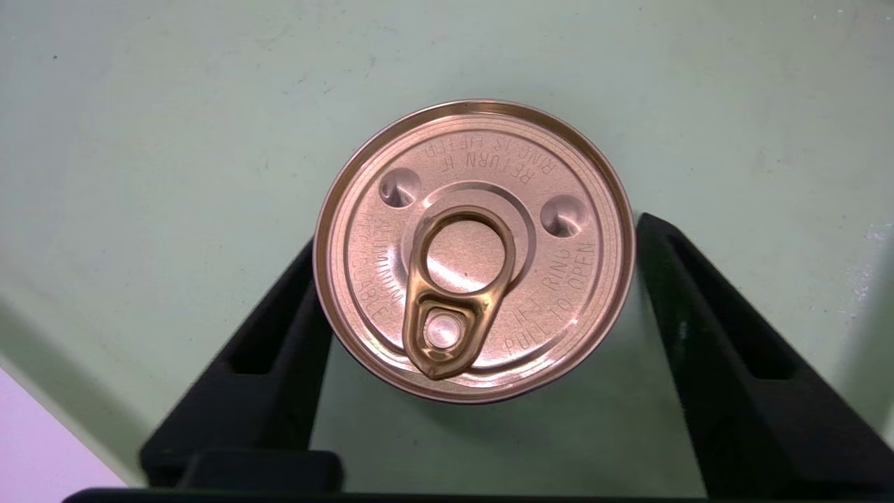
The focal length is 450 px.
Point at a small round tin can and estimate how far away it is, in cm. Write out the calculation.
Pixel: (473, 246)
Edges: (313, 251), (634, 251)
Apparent size = 634 - 313 = 321 px
Real size: about 6.1 cm
Depth = focal length * real size / apparent size = 450 * 6.1 / 321 = 8.6 cm
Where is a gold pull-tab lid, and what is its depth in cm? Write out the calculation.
Pixel: (442, 362)
Edges: (432, 378), (475, 206)
Apparent size = sqrt((475 - 432)^2 + (378 - 206)^2) = 177 px
Real size: about 3.2 cm
Depth = focal length * real size / apparent size = 450 * 3.2 / 177 = 8.1 cm
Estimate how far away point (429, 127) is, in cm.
9.3
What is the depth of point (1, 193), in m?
0.151
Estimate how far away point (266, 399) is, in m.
0.068
